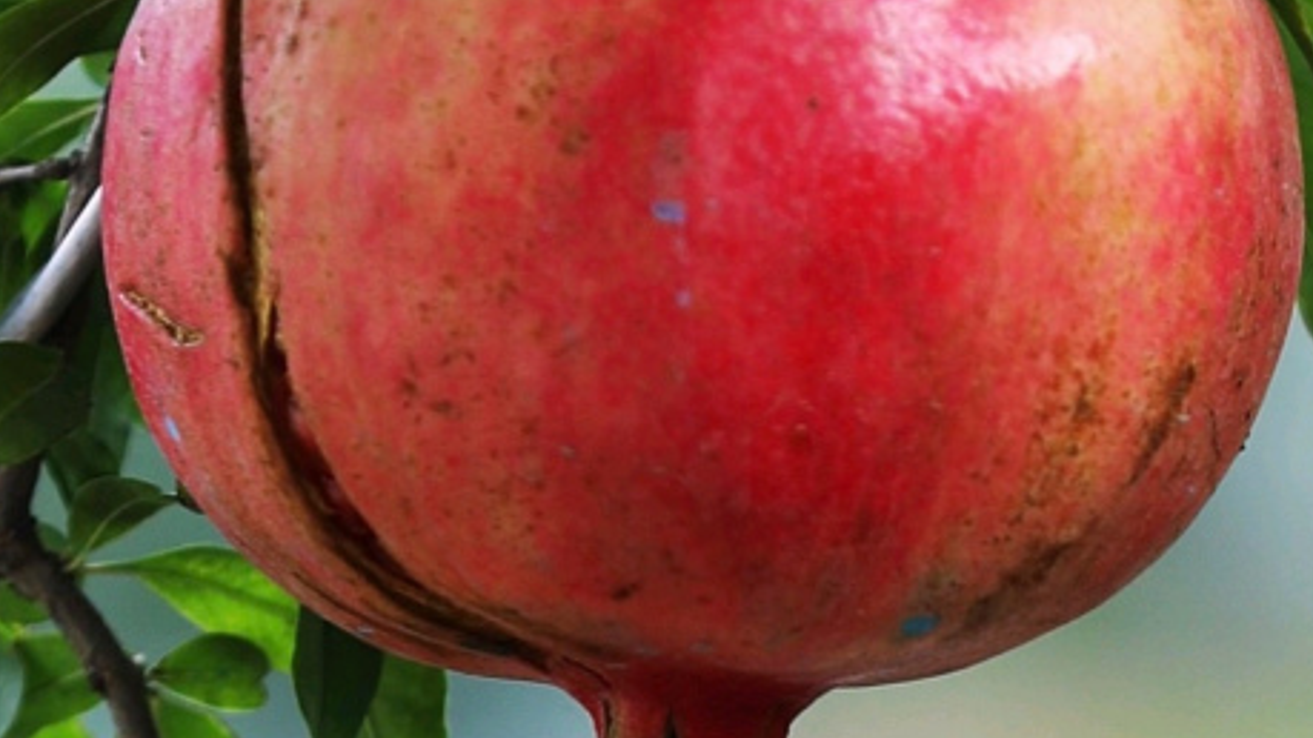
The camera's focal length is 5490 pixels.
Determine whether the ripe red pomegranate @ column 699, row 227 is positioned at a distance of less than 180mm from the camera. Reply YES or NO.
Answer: NO.
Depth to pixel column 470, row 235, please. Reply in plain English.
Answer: Its depth is about 405mm.
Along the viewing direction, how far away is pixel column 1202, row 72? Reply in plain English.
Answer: 414mm, roughly.
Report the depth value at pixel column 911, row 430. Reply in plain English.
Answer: Looks like 405mm.
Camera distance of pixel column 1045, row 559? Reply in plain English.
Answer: Looks like 418mm.
